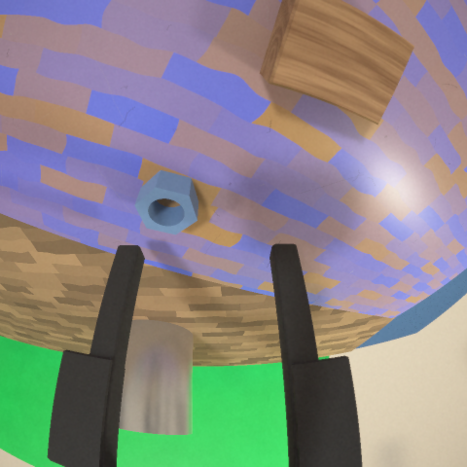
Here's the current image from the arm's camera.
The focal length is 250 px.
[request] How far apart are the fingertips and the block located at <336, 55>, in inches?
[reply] 3.9
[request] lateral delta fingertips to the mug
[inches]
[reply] left: 2.1
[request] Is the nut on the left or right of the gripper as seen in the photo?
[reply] left
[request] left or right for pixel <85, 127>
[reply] left
